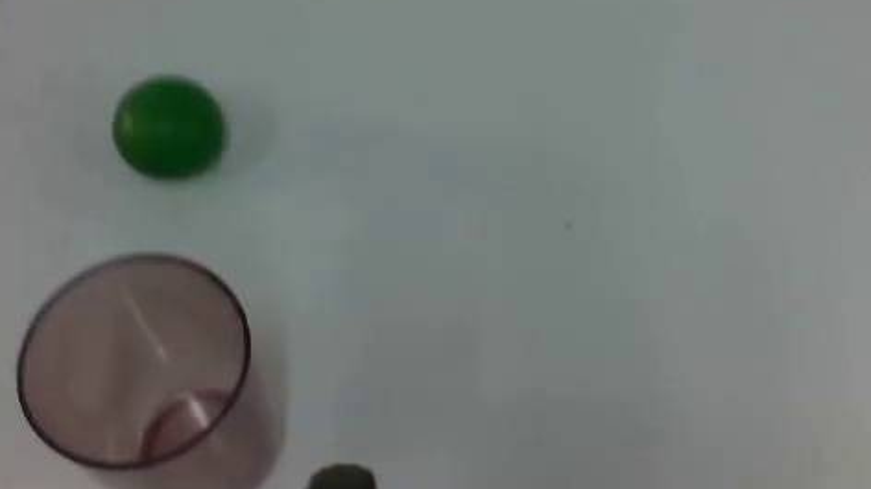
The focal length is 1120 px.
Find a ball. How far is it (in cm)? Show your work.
Pixel: (167, 128)
Endpoints: (111, 127), (226, 127)
Apparent span = 226 - 111 = 115 px
Actual span ~ 4.6 cm
Distance = focal length * actual span / apparent span = 1120 * 4.6 / 115 = 44.8 cm
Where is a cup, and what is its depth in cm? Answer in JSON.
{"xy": [137, 379], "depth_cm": 40.8}
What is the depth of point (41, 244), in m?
0.470
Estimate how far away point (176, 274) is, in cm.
35.5
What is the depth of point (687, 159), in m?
0.483
